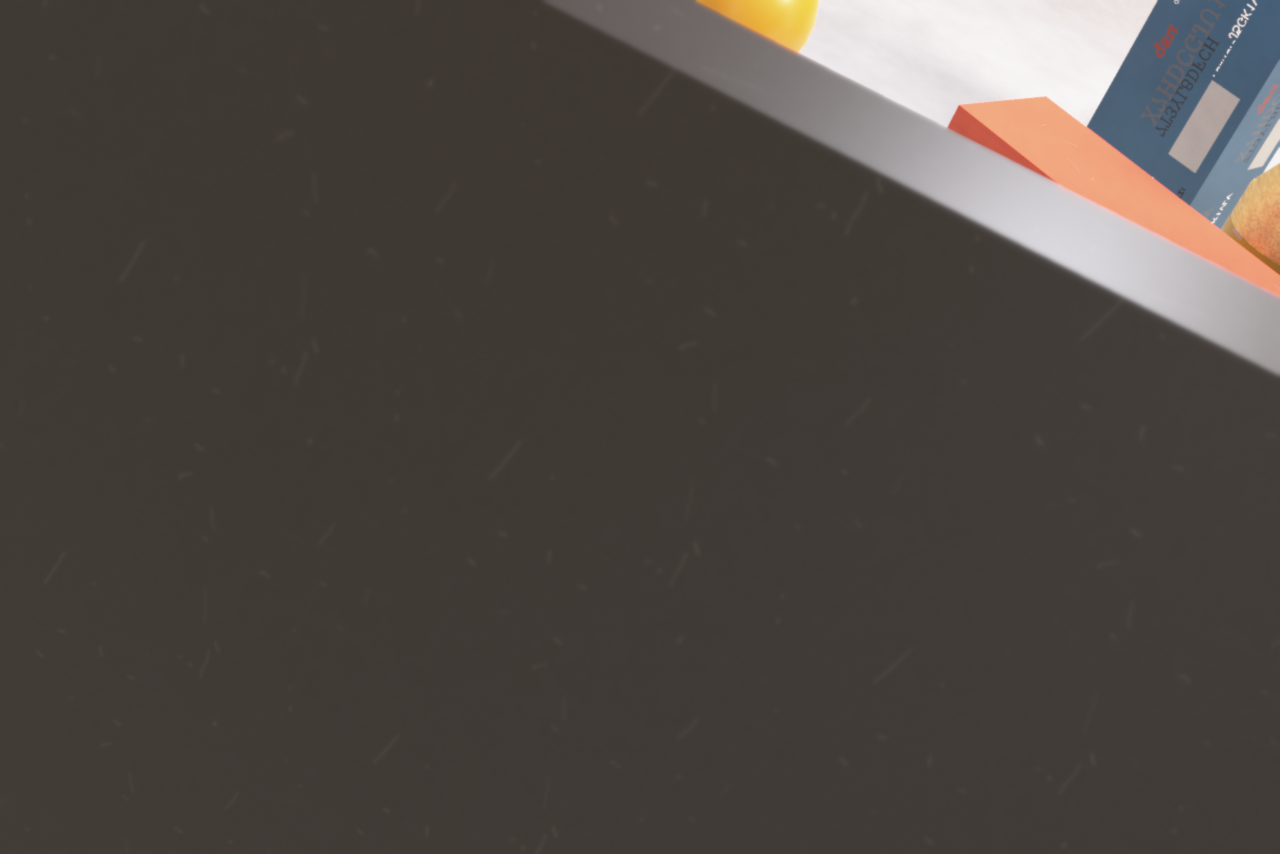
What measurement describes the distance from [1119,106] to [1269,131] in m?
0.072

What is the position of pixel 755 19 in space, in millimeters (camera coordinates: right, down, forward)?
(51, -179, 856)

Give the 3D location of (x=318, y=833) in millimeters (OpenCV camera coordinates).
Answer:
(-48, 60, 289)

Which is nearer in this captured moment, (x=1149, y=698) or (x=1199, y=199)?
(x=1149, y=698)

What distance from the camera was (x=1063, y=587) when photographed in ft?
0.750

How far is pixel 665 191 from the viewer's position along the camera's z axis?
0.727ft

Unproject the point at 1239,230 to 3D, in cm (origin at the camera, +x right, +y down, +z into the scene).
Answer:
(23.5, -7.7, 76.2)

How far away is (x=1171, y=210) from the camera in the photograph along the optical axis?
738mm

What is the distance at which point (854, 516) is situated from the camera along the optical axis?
0.233 m

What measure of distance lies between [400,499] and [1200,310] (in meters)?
0.104

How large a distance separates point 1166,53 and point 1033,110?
18.2 centimetres

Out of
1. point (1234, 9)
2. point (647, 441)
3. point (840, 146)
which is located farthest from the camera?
point (1234, 9)

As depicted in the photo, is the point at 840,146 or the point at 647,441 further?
the point at 647,441

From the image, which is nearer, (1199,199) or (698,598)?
(698,598)

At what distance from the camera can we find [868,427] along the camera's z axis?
22.7 cm

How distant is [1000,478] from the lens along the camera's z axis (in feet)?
0.737

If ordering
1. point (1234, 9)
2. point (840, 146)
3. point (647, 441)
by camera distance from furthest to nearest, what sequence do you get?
point (1234, 9) > point (647, 441) > point (840, 146)

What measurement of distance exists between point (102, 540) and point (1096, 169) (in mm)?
543

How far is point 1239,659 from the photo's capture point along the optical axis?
0.226 m

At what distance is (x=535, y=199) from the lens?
0.746ft

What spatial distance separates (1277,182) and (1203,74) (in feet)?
0.553

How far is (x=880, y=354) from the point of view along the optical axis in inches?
8.75

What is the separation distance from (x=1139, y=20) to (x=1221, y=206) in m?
0.284
